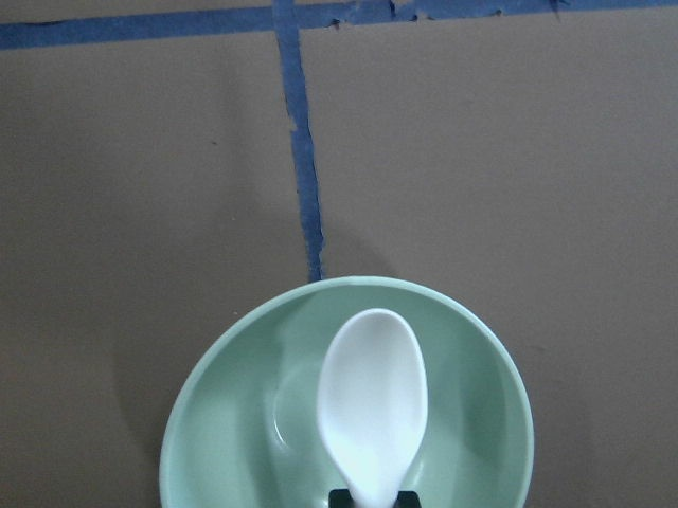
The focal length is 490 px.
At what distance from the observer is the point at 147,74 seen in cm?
20.3

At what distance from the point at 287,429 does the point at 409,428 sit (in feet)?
0.270

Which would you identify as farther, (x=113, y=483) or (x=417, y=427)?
(x=113, y=483)

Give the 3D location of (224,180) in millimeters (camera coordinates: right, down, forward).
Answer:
(-50, -33, 212)

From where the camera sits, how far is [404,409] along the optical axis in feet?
0.491

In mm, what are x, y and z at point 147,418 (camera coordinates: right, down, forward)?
(-84, 71, 215)

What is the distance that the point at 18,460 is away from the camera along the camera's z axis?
20.7 centimetres

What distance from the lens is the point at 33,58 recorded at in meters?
0.195

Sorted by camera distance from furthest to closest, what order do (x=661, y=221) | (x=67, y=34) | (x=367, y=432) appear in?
(x=661, y=221) → (x=67, y=34) → (x=367, y=432)

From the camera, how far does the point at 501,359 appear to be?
0.190 m

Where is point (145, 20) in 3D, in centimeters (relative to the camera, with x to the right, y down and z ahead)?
(-7.9, -9.7, 20.1)

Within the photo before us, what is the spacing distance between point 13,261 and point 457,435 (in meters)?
0.199

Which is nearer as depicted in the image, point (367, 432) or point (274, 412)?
point (367, 432)

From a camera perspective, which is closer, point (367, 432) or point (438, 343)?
point (367, 432)

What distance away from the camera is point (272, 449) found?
21.1 centimetres

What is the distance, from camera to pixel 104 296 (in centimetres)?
20.8

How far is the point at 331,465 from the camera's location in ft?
0.713

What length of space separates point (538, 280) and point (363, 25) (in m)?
0.145

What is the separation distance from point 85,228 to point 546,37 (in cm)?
22.3

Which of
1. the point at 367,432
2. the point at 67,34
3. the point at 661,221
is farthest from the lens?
the point at 661,221

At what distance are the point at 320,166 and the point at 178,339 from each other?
9.8cm

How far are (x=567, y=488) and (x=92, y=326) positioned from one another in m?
0.244

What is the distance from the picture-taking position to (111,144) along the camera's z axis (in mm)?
203
